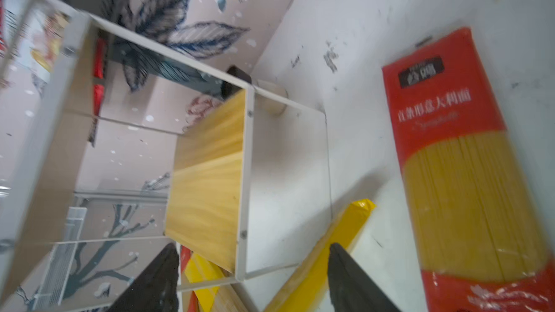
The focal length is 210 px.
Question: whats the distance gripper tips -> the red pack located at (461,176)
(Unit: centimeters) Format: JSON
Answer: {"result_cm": 21.1}

